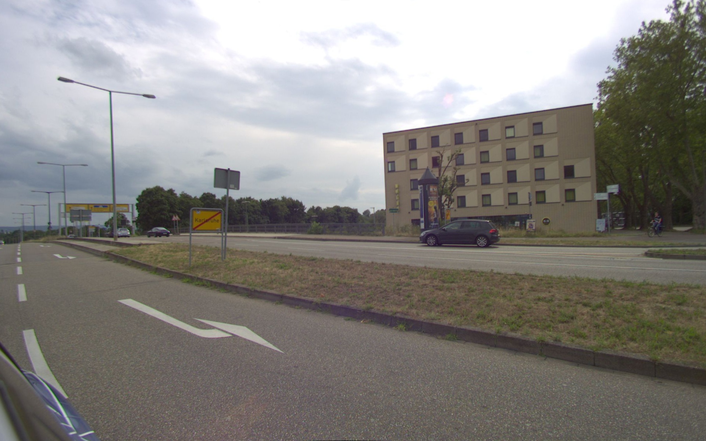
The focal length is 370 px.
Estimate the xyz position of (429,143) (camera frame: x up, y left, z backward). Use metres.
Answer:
(10.06, -11.24, -50.41)

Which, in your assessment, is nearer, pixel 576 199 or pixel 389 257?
pixel 389 257

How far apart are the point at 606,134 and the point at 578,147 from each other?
15.4 m

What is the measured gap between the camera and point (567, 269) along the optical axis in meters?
9.25

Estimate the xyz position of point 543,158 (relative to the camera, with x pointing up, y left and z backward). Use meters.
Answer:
(7.19, -23.87, -44.75)

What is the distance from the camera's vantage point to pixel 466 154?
48.4 m

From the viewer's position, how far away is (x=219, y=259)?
12.0 metres

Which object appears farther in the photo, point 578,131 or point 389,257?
point 578,131

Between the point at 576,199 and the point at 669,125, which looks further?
the point at 576,199

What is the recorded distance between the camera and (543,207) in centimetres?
4469

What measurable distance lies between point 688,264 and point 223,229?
1332cm

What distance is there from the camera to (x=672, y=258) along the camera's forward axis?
12.0 meters

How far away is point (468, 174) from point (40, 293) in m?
46.7

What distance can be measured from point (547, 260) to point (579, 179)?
38.3 meters

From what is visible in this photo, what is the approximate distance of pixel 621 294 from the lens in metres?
5.48

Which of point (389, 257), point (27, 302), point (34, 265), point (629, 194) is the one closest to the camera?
point (27, 302)

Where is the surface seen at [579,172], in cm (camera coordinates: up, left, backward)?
(540, -2737, -4328)

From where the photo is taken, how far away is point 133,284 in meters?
9.29

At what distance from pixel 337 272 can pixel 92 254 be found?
18724 millimetres

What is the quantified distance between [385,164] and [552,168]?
827 inches

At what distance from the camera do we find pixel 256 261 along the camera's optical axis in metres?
11.3

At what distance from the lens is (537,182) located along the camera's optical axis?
148 ft

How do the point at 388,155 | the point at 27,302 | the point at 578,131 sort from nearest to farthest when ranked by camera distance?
the point at 27,302
the point at 578,131
the point at 388,155
